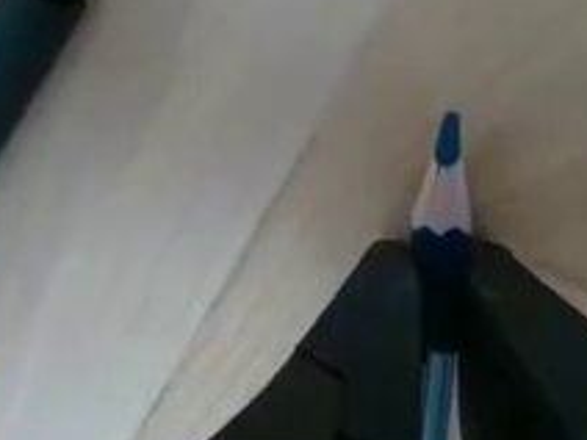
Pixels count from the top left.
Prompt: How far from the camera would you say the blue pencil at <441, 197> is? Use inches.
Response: Somewhere near 4.0 in.

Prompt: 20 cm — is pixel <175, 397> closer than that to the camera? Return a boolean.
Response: True

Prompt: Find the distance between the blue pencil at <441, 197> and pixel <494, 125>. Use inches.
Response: 0.4 in or so.

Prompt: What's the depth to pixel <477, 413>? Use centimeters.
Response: 8.7 cm.

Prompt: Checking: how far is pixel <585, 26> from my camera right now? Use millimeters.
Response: About 94 mm.

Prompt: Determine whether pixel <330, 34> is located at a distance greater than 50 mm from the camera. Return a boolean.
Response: True

